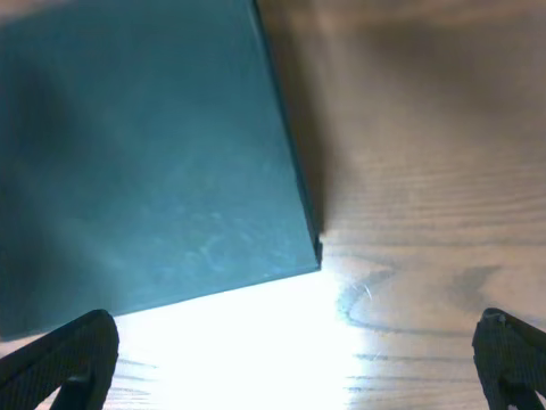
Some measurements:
Between pixel (237, 116) and pixel (378, 92), the nearer to the camera turns out to be pixel (237, 116).
The depth at pixel (427, 29) is 25.8 cm.
In camera coordinates, pixel (113, 154) has a depth of 20.8 cm.
Pixel (324, 88) sits 27.2 cm from the camera.
For pixel (220, 42) versus pixel (535, 90), closer to the camera is pixel (220, 42).
The 3D distance between pixel (113, 154) and pixel (324, 88) comes to 15.4 cm.
